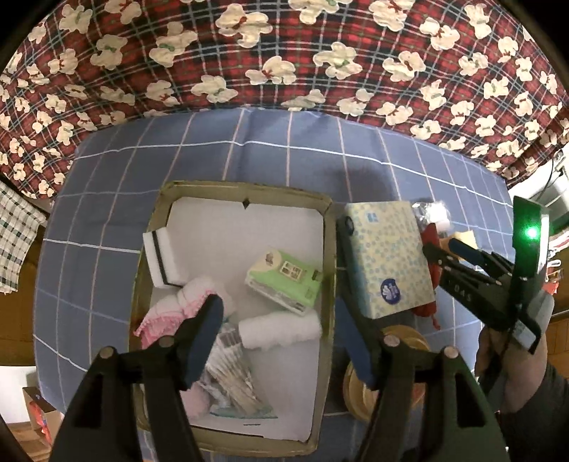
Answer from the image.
> Estimate the camera's range to the blue checked cloth at [249, 149].
A: 14.4 cm
B: 30.3 cm
B
> Depth reading at the surface at [372, 199]?
A: 29.5 cm
B: 15.0 cm
A
> State how much farther from the camera the surface at [359, 125] is than the surface at [382, 79].
A: 10.1 cm
B: 4.9 cm
A
> I'd like the distance from the camera to the surface at [189, 196].
A: 25.6 cm
B: 47.3 cm
A
> How far apart are the surface at [382, 79] and the blue checked cloth at [249, 149] in real space, point to point?
A: 12.3 cm
B: 52.1 cm
C: 25.3 cm
C
> Measure how far the surface at [366, 261] and the surface at [189, 196] are from each other.
A: 22.3 cm
B: 44.7 cm
A
> How far from the camera would you say the surface at [258, 264] is?
A: 40.7 cm
B: 10.2 cm
C: 20.4 cm
D: 5.1 cm
C
